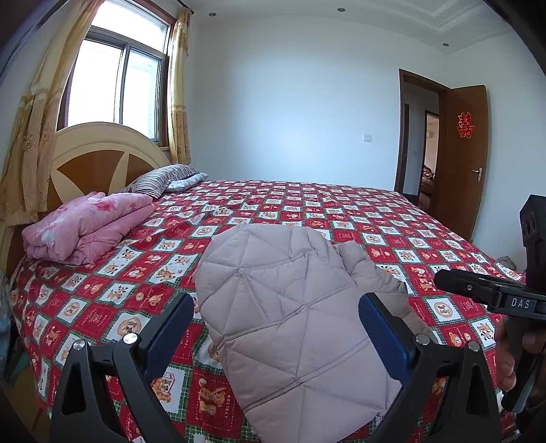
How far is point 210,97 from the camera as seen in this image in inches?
81.11

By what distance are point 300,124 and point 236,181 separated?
1179 mm

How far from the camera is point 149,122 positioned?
5.008ft

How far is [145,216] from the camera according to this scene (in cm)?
78.4

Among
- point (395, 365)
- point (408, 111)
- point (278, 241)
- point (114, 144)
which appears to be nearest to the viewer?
point (395, 365)

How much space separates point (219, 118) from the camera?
7.106 ft

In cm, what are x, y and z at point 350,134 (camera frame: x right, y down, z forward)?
(88.6, -117.7, 213.9)

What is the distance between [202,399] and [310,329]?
0.177m

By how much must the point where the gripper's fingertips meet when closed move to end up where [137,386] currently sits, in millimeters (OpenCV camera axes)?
(-40, 10, -91)

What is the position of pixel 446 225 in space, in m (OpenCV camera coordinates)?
(2.307, -0.123, 2.139)

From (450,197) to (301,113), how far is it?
2.203 meters

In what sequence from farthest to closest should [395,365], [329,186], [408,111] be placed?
[408,111], [329,186], [395,365]

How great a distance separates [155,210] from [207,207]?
0.272 meters

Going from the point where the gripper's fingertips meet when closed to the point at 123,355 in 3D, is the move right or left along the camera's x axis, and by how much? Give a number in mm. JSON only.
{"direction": "left", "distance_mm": 54}

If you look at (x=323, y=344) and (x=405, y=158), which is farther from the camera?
(x=405, y=158)

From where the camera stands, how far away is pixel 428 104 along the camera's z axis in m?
2.917

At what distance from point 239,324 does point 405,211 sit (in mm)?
1075

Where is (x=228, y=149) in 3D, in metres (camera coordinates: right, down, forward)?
(-0.551, -1.024, 2.320)

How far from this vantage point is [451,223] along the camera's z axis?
201.9cm

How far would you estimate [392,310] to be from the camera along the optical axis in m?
0.229

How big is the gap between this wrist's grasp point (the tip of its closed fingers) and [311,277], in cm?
15.6

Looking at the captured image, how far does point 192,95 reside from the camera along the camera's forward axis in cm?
203.9

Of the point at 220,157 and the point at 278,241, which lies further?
the point at 220,157

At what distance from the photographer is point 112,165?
100.6 cm

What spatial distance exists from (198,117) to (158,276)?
240.4cm

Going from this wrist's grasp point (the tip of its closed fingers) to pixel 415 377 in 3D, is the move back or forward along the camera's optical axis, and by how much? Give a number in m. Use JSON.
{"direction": "back", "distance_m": 0.086}
